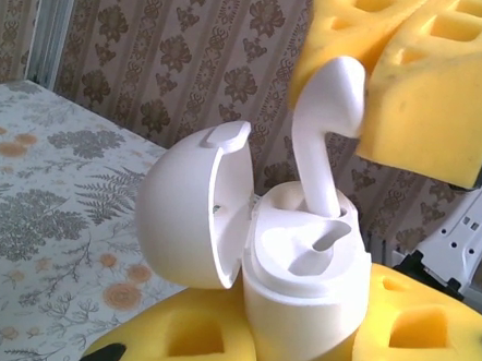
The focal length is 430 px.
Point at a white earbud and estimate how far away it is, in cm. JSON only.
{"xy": [324, 124], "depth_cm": 8.1}
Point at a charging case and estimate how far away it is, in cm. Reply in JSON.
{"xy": [291, 299], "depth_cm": 6.1}
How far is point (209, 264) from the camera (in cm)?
6.2
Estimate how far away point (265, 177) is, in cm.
83.7
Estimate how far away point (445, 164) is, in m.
0.089
